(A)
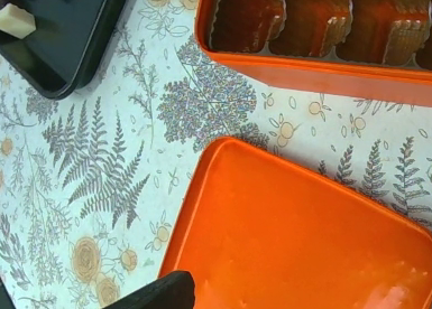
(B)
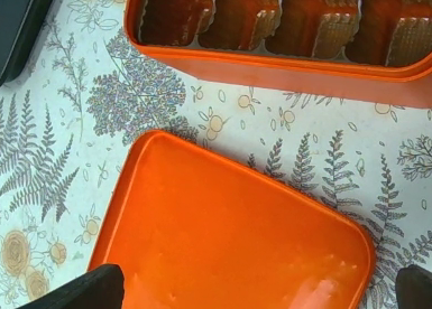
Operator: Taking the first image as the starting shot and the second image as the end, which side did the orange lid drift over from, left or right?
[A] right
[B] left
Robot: A
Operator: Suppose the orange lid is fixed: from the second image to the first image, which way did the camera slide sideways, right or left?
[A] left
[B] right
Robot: A
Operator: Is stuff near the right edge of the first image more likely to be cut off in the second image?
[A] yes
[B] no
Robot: B
